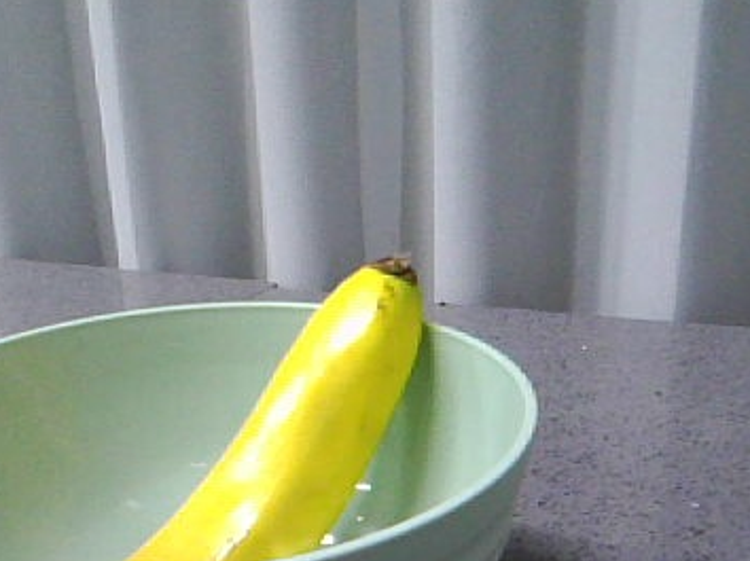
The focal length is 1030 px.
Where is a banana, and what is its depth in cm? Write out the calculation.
Location: (282, 481)
Edges: (250, 415), (351, 496)
Apparent size = √((351 - 250)² + (496 - 415)²) = 129 px
Physical size ≈ 4.2 cm
Depth = focal length × physical size / apparent size = 1030 × 4.2 / 129 = 33.5 cm
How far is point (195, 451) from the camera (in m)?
0.385
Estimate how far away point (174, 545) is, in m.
0.320
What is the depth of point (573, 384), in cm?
56.2
